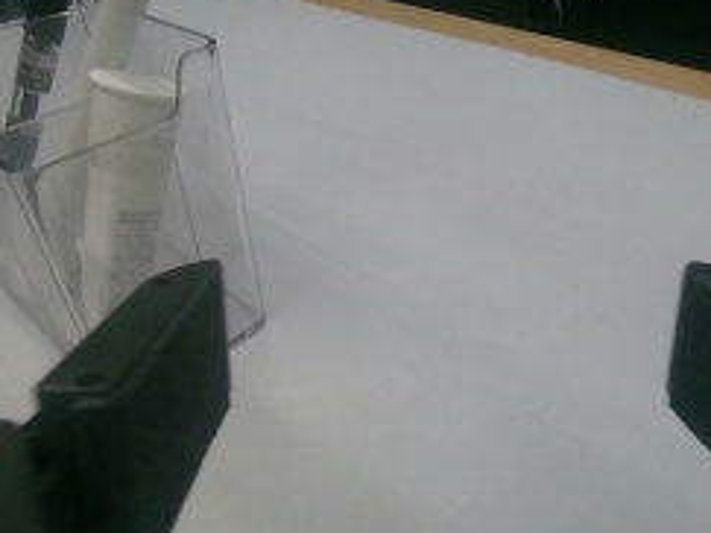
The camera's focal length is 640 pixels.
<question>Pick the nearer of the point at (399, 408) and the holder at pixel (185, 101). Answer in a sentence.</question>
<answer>Of the point at (399, 408) and the holder at pixel (185, 101), the shallower in depth is the holder at pixel (185, 101).</answer>
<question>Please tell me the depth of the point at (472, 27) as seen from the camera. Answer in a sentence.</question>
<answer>The distance between the lens and the point at (472, 27) is 54.9 centimetres.</answer>
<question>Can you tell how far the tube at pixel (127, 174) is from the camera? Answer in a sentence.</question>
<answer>Seen from the camera, the tube at pixel (127, 174) lies at a depth of 16.5 centimetres.</answer>
